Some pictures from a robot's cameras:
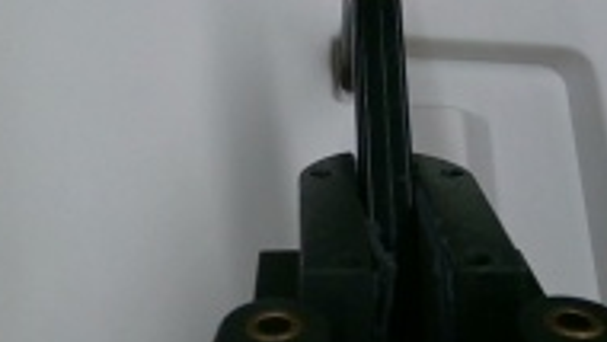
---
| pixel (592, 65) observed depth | 15.5 centimetres |
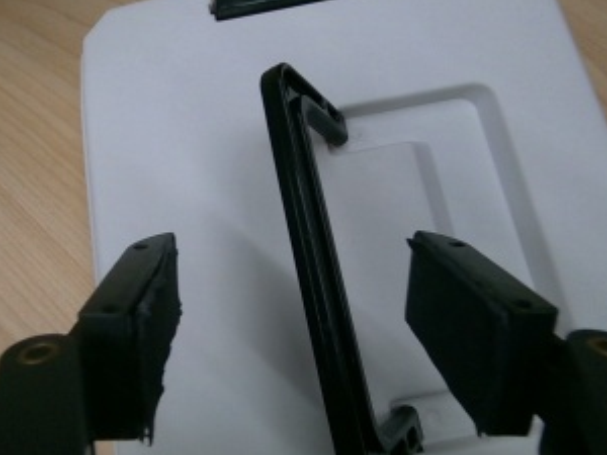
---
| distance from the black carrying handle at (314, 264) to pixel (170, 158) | 7.3 centimetres |
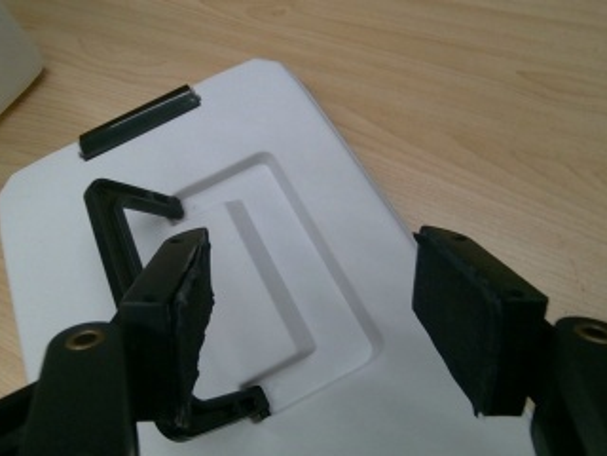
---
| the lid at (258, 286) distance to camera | 17.6 centimetres |
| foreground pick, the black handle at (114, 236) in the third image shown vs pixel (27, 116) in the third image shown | the black handle at (114, 236) in the third image shown |
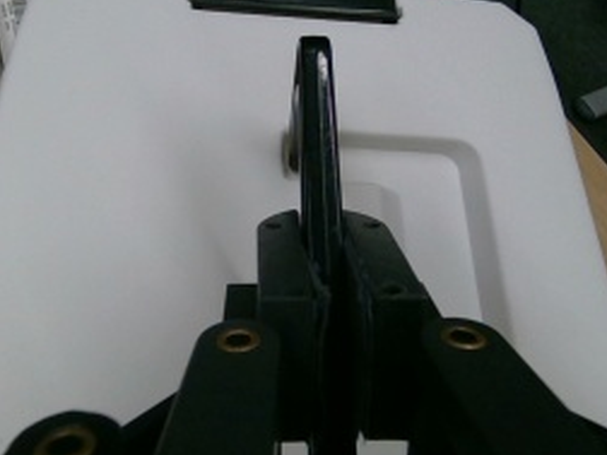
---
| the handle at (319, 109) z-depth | 10.5 centimetres |
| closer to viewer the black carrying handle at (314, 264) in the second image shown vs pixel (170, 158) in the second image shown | the black carrying handle at (314, 264) in the second image shown |
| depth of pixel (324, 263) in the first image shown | 7.7 centimetres |
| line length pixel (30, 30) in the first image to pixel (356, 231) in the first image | 8.6 centimetres |
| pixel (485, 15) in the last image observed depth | 18.2 centimetres |
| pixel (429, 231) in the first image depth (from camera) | 8.5 centimetres |
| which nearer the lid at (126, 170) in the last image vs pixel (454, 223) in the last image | the lid at (126, 170) in the last image |
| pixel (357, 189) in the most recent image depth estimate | 15.7 centimetres |
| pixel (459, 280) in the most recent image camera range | 15.0 centimetres |
